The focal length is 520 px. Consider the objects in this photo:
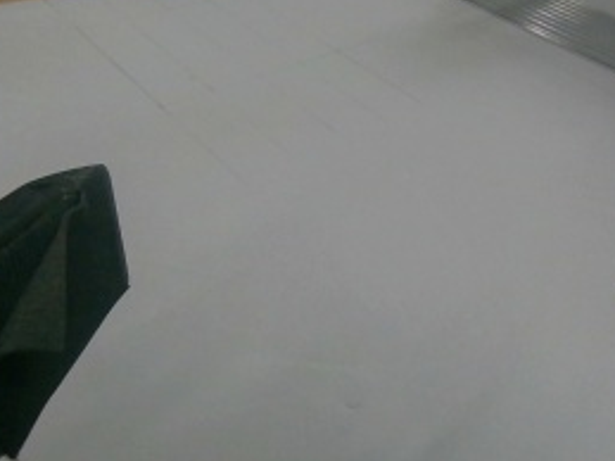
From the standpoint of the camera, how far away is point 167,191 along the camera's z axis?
0.748ft

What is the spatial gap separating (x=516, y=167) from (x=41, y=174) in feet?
0.73

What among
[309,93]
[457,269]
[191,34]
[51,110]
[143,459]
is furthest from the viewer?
[191,34]

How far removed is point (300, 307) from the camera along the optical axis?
0.19 meters

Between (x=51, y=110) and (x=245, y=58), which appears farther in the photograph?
(x=245, y=58)

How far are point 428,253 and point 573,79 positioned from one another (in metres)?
0.21

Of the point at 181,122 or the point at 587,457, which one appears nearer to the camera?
the point at 587,457

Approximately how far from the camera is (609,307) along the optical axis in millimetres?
196

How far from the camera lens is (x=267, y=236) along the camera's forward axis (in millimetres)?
213

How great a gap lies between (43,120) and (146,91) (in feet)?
0.17

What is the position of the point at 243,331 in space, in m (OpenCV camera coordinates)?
(-0.022, 0.035, 0.181)

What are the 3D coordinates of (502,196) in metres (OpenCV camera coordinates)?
(0.094, -0.017, 0.240)

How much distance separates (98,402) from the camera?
0.16 m

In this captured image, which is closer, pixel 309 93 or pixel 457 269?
pixel 457 269

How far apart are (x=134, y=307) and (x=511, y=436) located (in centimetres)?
13.3

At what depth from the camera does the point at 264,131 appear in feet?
0.86

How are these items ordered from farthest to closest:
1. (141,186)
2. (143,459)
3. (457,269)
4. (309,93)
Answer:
1. (309,93)
2. (141,186)
3. (457,269)
4. (143,459)

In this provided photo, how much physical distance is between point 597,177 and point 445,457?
7.04 inches

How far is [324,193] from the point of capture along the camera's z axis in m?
0.23

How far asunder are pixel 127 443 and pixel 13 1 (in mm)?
354

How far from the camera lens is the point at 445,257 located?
0.690 ft

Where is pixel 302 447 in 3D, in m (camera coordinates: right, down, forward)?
(-0.001, 0.064, 0.154)

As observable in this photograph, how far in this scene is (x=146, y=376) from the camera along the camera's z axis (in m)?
0.17
